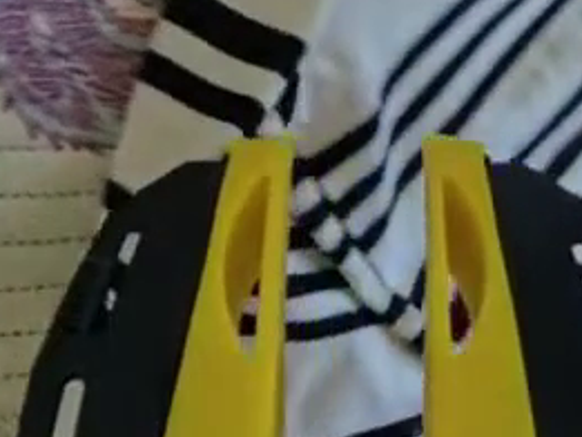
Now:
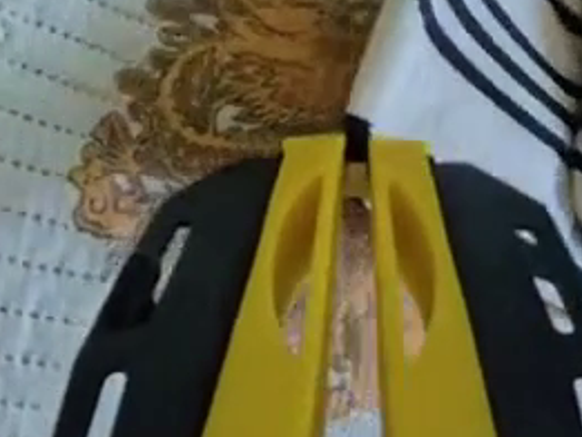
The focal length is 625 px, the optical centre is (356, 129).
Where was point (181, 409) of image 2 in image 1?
on the gripper
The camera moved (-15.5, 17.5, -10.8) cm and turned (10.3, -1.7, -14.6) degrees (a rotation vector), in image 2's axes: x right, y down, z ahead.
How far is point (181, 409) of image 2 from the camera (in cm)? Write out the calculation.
Match in image 1: it moves with the camera, so can't triangulate
Depth ≈ 7.1 cm
